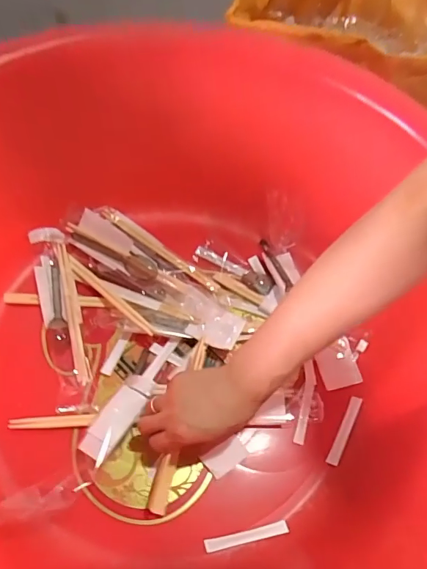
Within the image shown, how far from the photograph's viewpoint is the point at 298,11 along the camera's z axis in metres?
0.916

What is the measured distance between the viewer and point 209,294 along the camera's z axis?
0.566 meters

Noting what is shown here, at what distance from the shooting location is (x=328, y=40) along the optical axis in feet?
2.183

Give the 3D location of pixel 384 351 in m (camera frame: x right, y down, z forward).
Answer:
(0.196, 0.086, 0.511)

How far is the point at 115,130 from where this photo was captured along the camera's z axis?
59.4cm

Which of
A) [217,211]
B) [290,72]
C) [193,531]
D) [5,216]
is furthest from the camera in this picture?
[217,211]

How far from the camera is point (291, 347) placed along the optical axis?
0.386 m

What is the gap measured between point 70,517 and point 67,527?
11 millimetres

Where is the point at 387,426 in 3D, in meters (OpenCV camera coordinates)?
(0.185, 0.159, 0.461)

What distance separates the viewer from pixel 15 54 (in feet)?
1.600

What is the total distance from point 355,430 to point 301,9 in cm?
77.2

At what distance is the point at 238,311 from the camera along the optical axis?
582 mm

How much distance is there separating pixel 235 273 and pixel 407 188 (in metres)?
0.297

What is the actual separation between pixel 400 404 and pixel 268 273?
0.779 feet

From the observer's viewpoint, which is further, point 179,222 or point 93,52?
point 179,222

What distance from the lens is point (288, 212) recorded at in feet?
2.004

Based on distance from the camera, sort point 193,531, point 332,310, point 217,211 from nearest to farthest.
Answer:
point 332,310 → point 193,531 → point 217,211

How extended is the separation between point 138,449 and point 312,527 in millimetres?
207

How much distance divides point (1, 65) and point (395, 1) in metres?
0.694

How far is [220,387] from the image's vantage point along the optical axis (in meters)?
0.408

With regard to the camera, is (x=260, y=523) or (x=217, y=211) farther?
(x=217, y=211)

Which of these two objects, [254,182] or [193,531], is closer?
[193,531]

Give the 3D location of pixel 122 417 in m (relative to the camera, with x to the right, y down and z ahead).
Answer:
(-0.103, 0.154, 0.464)
